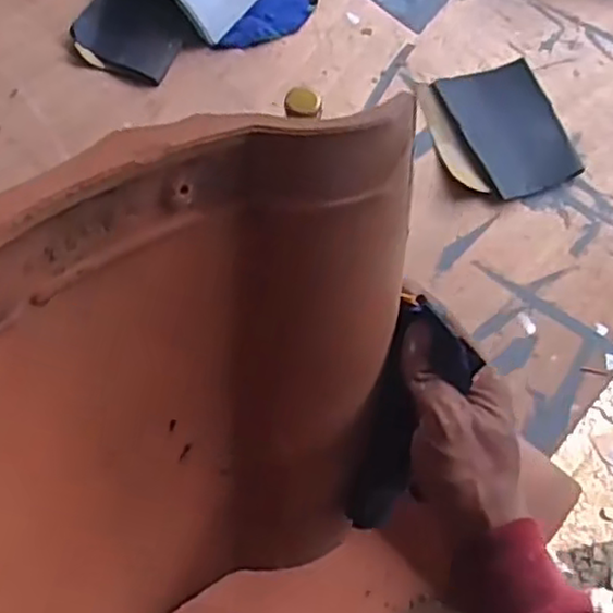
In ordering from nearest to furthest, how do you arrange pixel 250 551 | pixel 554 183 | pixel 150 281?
pixel 150 281 < pixel 250 551 < pixel 554 183

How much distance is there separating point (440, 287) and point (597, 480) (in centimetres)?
85.1

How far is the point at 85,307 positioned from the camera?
29.9 cm

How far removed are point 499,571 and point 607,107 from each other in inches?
21.97

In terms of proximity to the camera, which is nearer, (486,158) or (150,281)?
(150,281)

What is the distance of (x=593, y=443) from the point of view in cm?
139.2

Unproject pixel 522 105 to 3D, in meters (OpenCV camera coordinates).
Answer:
(0.217, -0.202, 0.761)

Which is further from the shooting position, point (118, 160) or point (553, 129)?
point (553, 129)

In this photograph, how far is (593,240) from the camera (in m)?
0.705

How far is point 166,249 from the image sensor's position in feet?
1.038

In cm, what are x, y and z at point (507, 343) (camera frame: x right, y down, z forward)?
(17.8, 3.3, 66.3)

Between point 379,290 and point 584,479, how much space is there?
1147mm

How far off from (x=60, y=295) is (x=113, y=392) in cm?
6.2

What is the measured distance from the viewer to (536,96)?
767 mm

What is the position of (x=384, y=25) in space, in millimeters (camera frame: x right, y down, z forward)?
(84, -300, 816)

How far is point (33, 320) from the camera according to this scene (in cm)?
28.1

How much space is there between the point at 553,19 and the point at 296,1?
0.278 metres

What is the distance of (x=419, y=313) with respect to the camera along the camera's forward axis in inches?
16.33

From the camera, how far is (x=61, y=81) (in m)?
0.800

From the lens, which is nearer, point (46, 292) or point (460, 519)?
point (46, 292)

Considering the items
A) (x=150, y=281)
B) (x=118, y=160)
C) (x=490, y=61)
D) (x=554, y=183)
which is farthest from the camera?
(x=490, y=61)

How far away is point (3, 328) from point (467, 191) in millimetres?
542

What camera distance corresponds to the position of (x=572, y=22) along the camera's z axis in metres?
0.817
